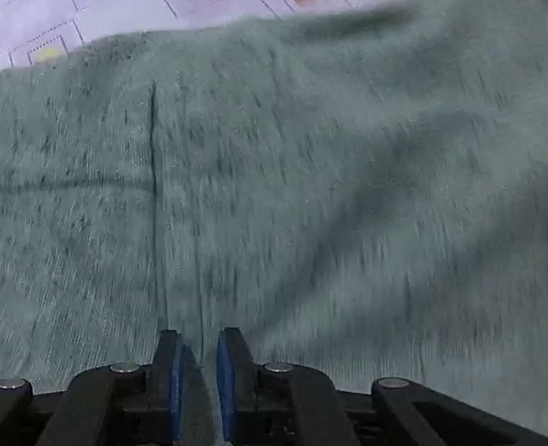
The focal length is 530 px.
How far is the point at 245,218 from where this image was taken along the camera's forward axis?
0.543ft

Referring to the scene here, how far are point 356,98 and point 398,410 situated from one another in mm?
136

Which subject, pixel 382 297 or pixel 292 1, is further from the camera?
pixel 292 1

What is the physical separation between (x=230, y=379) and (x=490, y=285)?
0.324ft

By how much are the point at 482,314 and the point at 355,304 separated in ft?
0.14

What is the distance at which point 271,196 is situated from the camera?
17.0 centimetres

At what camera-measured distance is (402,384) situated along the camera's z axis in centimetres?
10.1

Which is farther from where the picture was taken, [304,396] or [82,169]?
[82,169]

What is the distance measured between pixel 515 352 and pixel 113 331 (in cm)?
12.5

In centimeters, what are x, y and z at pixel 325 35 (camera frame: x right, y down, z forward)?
(2.4, -8.2, 22.1)

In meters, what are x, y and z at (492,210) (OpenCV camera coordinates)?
(0.076, -0.004, 0.173)

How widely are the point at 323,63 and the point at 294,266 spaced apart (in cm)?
9.3

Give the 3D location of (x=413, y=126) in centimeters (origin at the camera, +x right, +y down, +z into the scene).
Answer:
(5.2, -3.5, 18.9)

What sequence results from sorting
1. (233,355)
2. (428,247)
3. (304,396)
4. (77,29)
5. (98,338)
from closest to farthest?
(304,396)
(233,355)
(98,338)
(428,247)
(77,29)

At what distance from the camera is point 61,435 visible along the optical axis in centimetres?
7.2

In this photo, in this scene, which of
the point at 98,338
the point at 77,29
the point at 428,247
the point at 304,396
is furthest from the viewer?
the point at 77,29

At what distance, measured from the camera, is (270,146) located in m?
0.18

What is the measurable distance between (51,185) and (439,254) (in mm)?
130

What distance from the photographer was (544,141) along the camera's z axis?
191mm

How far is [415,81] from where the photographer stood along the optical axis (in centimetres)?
21.0

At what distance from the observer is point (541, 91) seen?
8.42 inches

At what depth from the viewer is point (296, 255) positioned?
0.16 metres

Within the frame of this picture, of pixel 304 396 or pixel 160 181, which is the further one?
pixel 160 181
